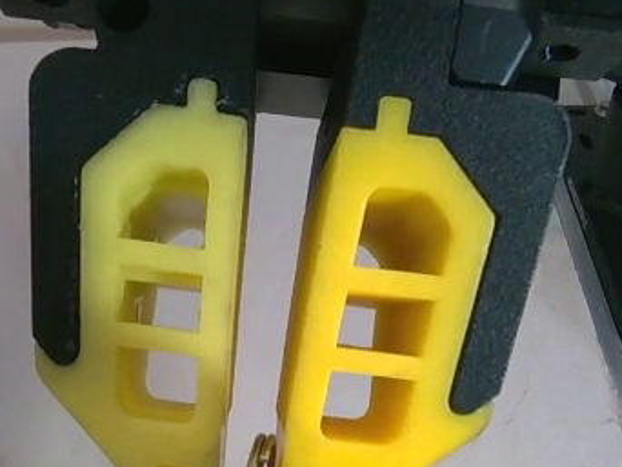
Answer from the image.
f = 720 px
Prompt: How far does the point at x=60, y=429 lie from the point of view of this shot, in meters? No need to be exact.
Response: 0.29m

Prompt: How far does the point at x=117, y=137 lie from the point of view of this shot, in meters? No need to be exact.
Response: 0.08m

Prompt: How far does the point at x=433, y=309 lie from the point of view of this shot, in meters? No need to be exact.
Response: 0.09m

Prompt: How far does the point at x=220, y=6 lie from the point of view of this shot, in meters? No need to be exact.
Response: 0.08m

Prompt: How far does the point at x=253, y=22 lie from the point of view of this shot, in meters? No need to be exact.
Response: 0.08m

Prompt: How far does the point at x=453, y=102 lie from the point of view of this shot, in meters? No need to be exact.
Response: 0.08m

